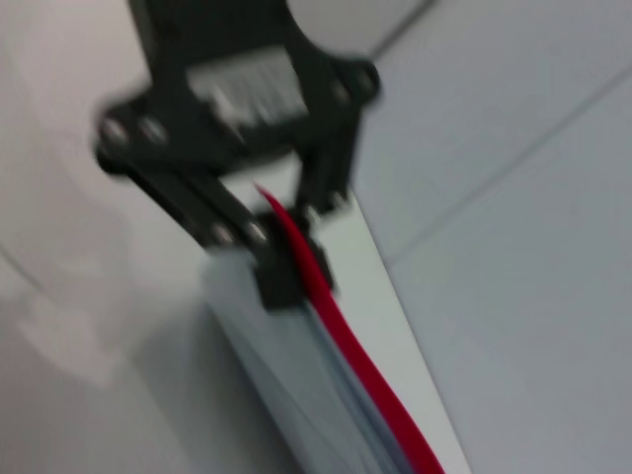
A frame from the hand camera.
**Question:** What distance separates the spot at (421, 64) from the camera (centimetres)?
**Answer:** 73.2 centimetres

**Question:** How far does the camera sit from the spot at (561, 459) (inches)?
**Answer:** 20.5 inches

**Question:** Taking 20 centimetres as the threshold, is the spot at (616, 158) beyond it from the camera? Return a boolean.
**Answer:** true

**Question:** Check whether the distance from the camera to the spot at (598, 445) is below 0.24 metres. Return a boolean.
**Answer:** false

